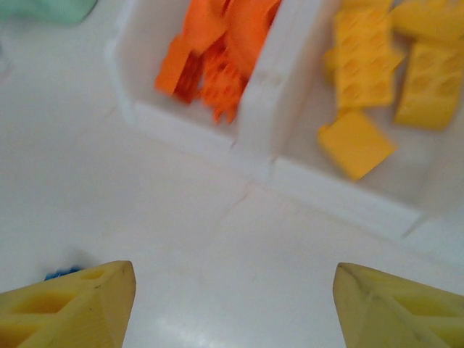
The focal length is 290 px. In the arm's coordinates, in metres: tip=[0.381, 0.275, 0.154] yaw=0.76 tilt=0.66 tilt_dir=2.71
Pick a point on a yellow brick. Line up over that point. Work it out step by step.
Yellow brick: pixel (363, 29)
Spot straight below the gripper: (282, 239)
Error right in the picture ≈ 0.060 m
Error up in the picture ≈ 0.135 m
Picture right, in the arm's axes = (cos(yaw), sin(yaw)) = (cos(0.76), sin(0.76)) = (0.725, 0.689)
Picture up, in the arm's axes = (-sin(yaw), cos(yaw)) = (-0.689, 0.725)
Move = error right × picture right + error up × picture up = 0.060 × (0.725, 0.689) + 0.135 × (-0.689, 0.725) = (-0.050, 0.139) m
Target = tip + move = (0.381, 0.275) + (-0.050, 0.139) = (0.331, 0.414) m
Length of the move = √((-0.050)² + 0.139²) = 0.148 m
Lined up before moving (within 0.02 m)? 0.148 ≥ 0.02, so no
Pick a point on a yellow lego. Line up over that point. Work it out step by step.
Yellow lego: pixel (429, 101)
Spot straight below the gripper: (282, 239)
Error right in the picture ≈ 0.101 m
Error up in the picture ≈ 0.093 m
Picture right, in the arm's axes = (cos(yaw), sin(yaw)) = (cos(0.76), sin(0.76)) = (0.725, 0.689)
Picture up, in the arm's axes = (-sin(yaw), cos(yaw)) = (-0.689, 0.725)
Move = error right × picture right + error up × picture up = 0.101 × (0.725, 0.689) + 0.093 × (-0.689, 0.725) = (0.009, 0.137) m
Target = tip + move = (0.381, 0.275) + (0.009, 0.137) = (0.390, 0.412) m
Length of the move = √(0.009² + 0.137²) = 0.137 m
Lined up before moving (within 0.02 m)? 0.137 ≥ 0.02, so no
